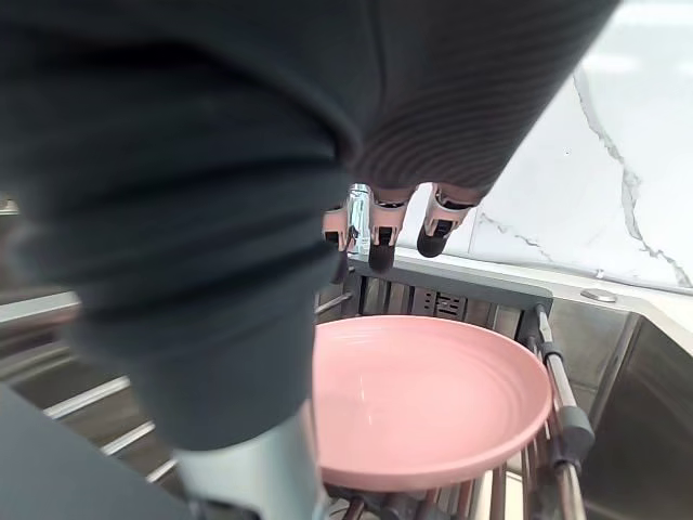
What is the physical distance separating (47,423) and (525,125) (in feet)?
0.635

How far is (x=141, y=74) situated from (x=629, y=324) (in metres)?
0.403

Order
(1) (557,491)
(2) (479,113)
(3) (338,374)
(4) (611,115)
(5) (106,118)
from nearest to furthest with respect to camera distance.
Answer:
1. (5) (106,118)
2. (2) (479,113)
3. (1) (557,491)
4. (3) (338,374)
5. (4) (611,115)

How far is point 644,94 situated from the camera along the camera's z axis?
0.372 m

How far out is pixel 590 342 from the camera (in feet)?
1.032

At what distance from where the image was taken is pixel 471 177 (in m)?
0.087

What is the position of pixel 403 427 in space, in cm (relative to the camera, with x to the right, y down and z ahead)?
(4.2, 9.9, 20.8)

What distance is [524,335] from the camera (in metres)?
0.329

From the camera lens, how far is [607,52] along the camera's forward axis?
0.377 meters

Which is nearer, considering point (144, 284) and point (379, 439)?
point (144, 284)

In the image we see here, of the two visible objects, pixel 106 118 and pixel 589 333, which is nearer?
pixel 106 118

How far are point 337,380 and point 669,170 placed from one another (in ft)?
1.502

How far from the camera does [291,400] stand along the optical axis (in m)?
0.071

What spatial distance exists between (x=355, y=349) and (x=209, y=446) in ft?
0.744

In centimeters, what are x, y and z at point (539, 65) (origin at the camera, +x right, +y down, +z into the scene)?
(3.3, -3.4, 5.4)

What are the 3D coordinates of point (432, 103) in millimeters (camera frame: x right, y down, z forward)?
(18, -32, 63)

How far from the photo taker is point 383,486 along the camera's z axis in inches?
5.39

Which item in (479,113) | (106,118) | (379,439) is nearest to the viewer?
(106,118)

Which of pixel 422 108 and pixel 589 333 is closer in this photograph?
pixel 422 108

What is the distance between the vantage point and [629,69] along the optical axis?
1.223 feet

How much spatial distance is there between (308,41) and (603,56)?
51.3 cm

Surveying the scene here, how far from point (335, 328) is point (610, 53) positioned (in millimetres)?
453

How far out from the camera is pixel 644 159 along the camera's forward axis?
1.263 feet
